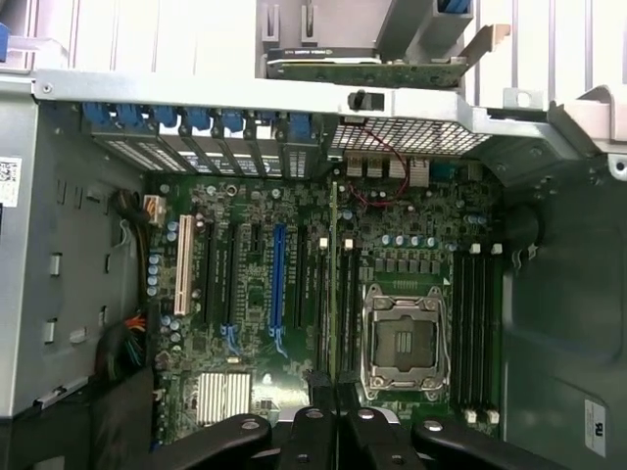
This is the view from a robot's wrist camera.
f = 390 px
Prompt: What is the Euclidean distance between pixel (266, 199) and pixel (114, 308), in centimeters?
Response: I'd say 15.4 cm.

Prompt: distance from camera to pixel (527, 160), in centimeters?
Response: Estimated at 26.3 cm.

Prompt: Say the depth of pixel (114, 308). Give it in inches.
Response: It's 11.6 in away.

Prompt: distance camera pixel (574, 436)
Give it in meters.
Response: 0.253 m, roughly.

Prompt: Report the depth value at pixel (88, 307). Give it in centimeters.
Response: Close to 26.0 cm.

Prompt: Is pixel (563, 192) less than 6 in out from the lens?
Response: no

